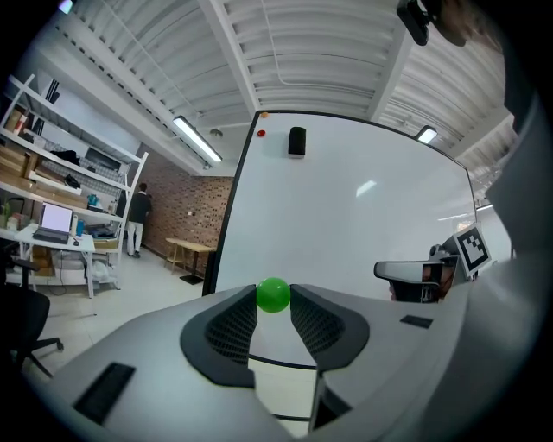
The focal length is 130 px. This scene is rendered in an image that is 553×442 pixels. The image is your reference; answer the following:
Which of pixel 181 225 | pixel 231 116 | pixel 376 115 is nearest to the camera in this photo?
pixel 376 115

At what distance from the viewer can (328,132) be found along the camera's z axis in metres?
0.402

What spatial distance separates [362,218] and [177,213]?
3946 mm

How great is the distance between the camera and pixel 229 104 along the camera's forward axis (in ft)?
4.990

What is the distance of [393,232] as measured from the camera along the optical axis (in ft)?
1.038

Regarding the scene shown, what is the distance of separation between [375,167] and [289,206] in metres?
0.326

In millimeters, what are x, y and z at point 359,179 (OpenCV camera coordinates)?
(263, -124, 358)

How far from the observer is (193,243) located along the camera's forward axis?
9.201ft

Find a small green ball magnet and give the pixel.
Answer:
(274, 295)

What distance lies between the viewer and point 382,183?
1.136 feet

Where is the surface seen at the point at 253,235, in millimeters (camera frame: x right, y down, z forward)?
(-64, 46, 368)

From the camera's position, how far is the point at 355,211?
34.3 centimetres

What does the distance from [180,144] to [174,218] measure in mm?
1913

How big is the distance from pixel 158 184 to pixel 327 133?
16.339 ft

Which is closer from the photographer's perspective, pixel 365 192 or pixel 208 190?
pixel 365 192

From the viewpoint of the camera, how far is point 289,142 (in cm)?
37.6

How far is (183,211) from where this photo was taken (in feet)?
9.892

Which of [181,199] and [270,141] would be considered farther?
[181,199]
